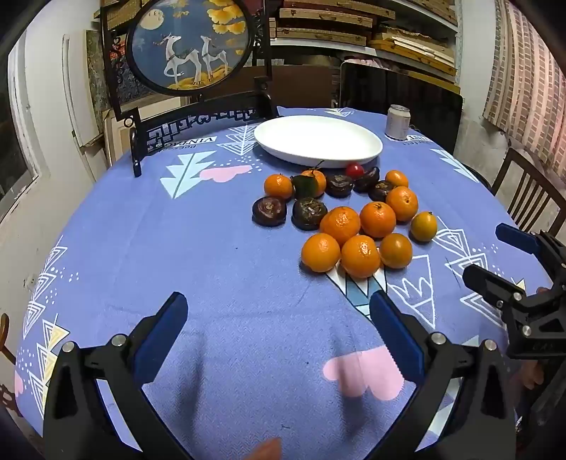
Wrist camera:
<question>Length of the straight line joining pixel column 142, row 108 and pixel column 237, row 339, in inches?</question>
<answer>The real-world distance between pixel column 142, row 108 and pixel column 237, row 339 is approximately 54.8 inches.</answer>
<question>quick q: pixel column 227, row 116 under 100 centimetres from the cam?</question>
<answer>yes</answer>
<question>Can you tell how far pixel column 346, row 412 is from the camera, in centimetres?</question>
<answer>Pixel column 346, row 412 is at a depth of 11.3 centimetres.</answer>
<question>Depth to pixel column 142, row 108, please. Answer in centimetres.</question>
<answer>The range from the camera to pixel column 142, row 108 is 95.7 centimetres.</answer>
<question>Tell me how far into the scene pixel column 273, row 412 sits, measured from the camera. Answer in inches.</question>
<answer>Pixel column 273, row 412 lies at roughly 4.6 inches from the camera.</answer>
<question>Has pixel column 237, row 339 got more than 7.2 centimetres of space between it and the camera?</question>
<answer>yes</answer>
